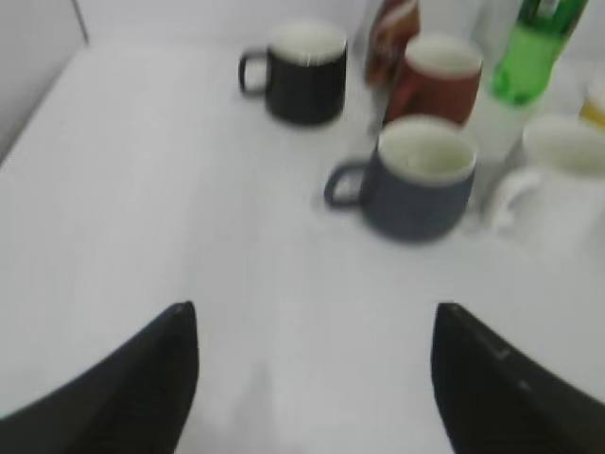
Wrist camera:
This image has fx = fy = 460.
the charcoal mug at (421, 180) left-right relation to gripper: Right.
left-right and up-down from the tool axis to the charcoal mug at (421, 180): Right by 8.3 centimeters / down by 2.9 centimeters.
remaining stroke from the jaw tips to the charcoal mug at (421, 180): 22.7 centimeters.
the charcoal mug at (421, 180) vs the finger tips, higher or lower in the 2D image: Higher.
